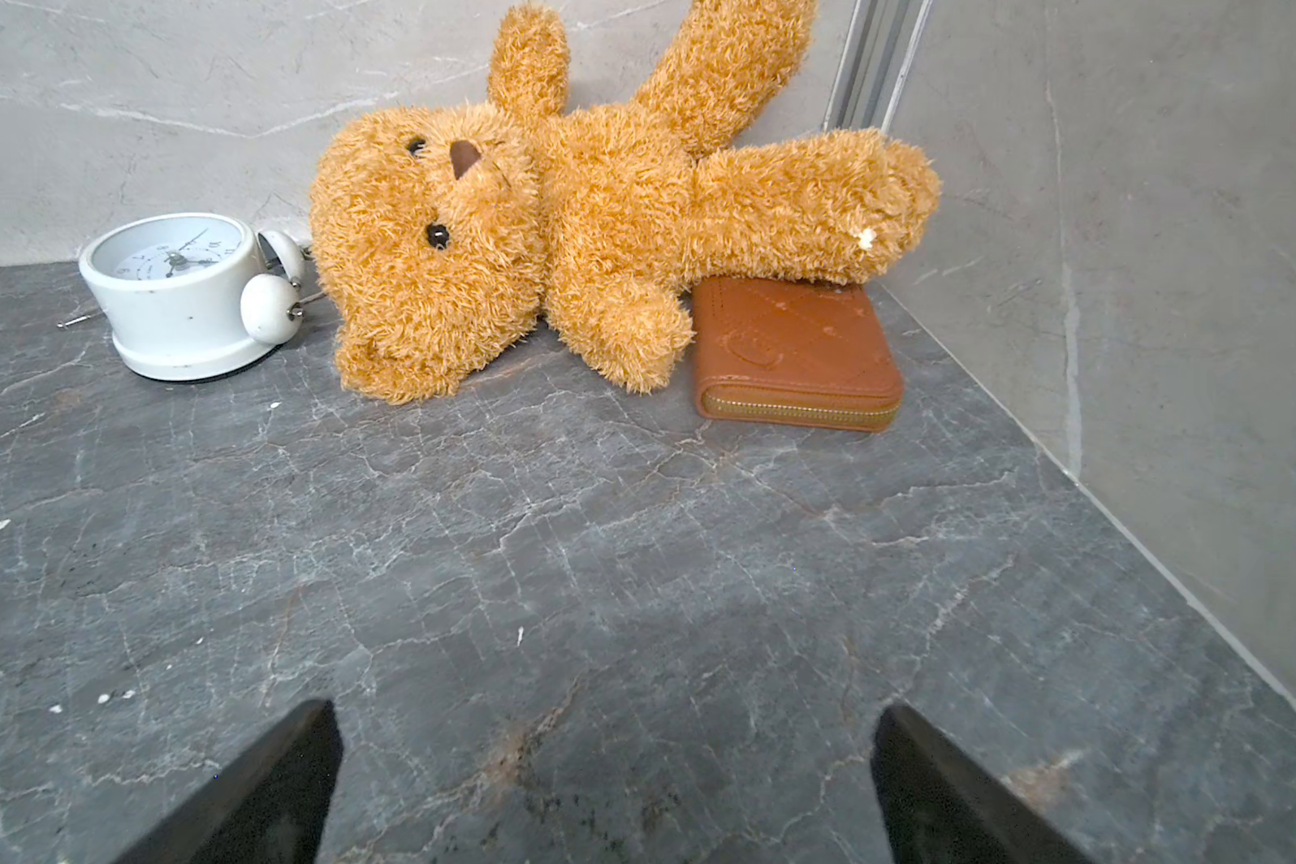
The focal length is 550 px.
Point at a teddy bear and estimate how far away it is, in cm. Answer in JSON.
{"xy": [508, 209], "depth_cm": 25.0}
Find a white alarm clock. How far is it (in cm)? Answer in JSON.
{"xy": [189, 295], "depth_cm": 25.7}
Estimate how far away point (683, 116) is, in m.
0.316
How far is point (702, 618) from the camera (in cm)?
20.7
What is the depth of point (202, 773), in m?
0.168
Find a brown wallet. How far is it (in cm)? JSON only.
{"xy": [796, 362], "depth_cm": 27.5}
